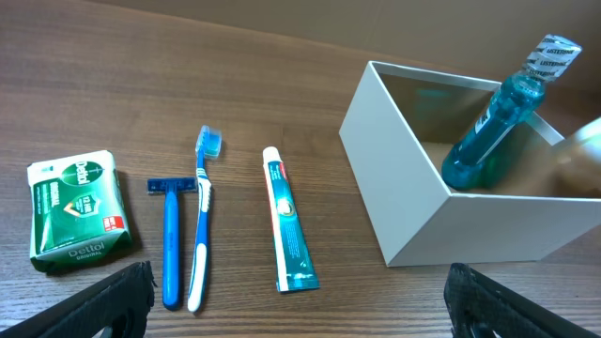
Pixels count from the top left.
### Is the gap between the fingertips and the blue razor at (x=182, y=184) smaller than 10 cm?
no

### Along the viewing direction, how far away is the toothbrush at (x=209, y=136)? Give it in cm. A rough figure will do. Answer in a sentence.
From where the picture was taken, the toothbrush at (x=209, y=136) is about 32 cm away.

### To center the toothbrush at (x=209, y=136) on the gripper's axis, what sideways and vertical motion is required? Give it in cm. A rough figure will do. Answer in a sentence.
The in-plane displacement from the gripper axis to the toothbrush at (x=209, y=136) amounts to 10 cm to the left and 4 cm down.

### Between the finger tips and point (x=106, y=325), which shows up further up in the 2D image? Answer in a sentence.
In the 2D image, the finger tips appear further up.

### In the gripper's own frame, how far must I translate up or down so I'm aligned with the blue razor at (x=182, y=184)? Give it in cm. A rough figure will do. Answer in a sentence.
The gripper's vertical error to the blue razor at (x=182, y=184), expressed in its own frame, is 6 cm down.

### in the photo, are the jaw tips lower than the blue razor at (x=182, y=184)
Yes.

